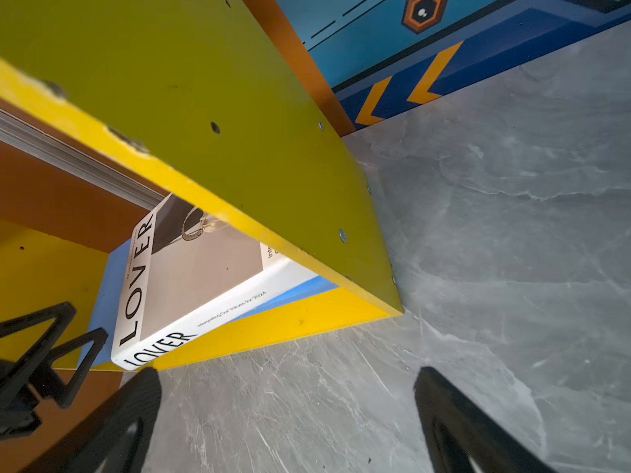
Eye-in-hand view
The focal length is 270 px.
In the wrist view, how should the gripper be shifted to sit in line with the hexagon emblem at (425, 20)? Reply in plain English.
Answer: Aligning the claw with the hexagon emblem at (425, 20) in the gripper frame takes 16.5 cm right and 15.1 cm up.
What's the sideways correction so the jaws line up with the white book at (201, 274)? Reply in plain English.
Answer: Lining my fingers up with the white book at (201, 274) takes a sideways move of 7.2 cm left.
How far must I push the gripper forward so the fingertips line up with the white book at (201, 274)? Reply in plain English.
Answer: Moving straight along its axis, the tool tip reaches the level of the white book at (201, 274) after 13.3 cm.
How far ahead of your fingertips is the hexagon emblem at (425, 20), counting only the way the gripper faces? Reply in plain English.
Answer: Counting only the direction the gripper points, the hexagon emblem at (425, 20) is ahead of the jaw tips by 31.0 cm.
